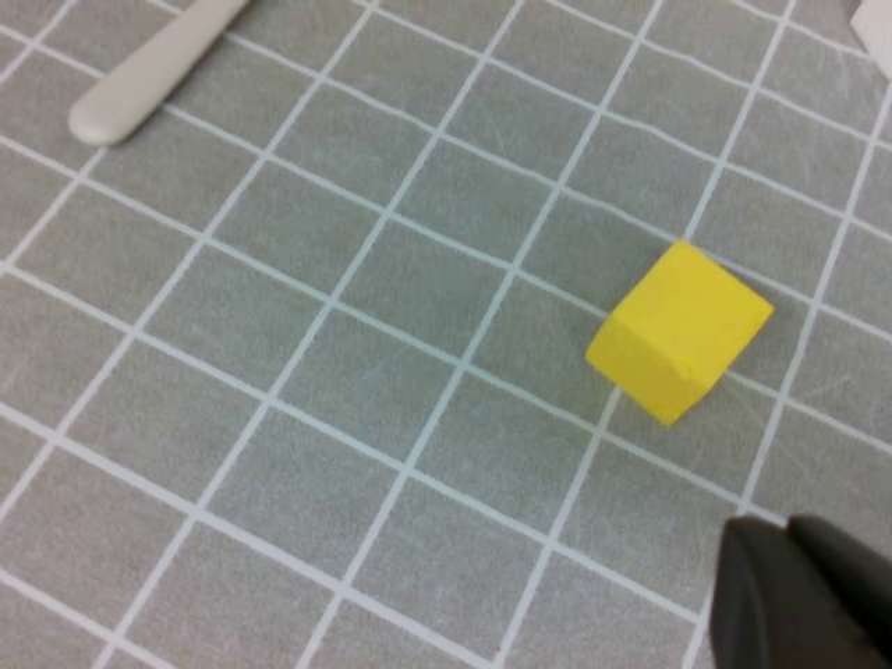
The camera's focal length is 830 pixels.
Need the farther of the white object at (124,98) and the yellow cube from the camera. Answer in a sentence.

Of the white object at (124,98) and the yellow cube, the more distant from the viewpoint is the white object.

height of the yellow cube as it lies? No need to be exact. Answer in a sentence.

The yellow cube stands 4 centimeters high.

